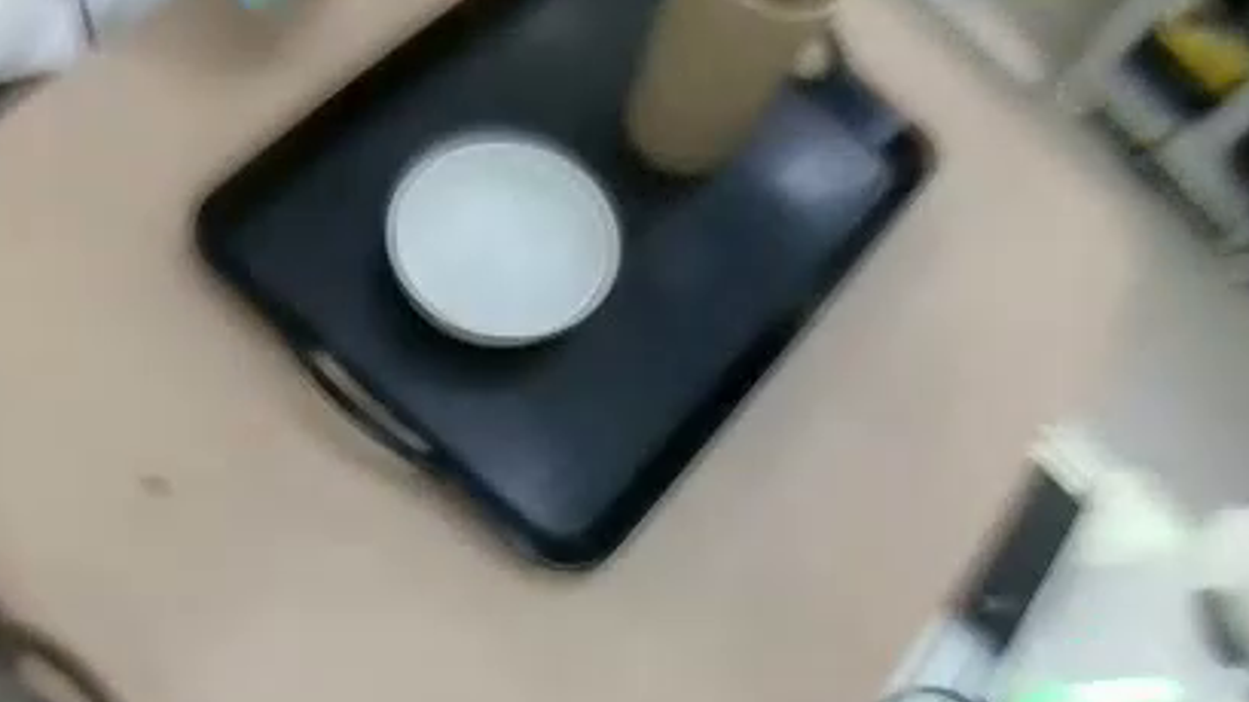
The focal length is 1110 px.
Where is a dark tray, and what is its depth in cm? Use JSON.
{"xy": [563, 434], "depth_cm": 57.7}
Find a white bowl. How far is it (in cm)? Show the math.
Position in the image: (502, 233)
Endpoints: (386, 239), (618, 239)
Apparent size = 618 - 386 = 232 px
True size ≈ 12.0 cm
Depth = focal length · true size / apparent size = 1110 · 12.0 / 232 = 57.4 cm
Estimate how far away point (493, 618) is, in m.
0.543
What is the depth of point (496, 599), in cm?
54.6
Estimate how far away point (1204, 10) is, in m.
1.834
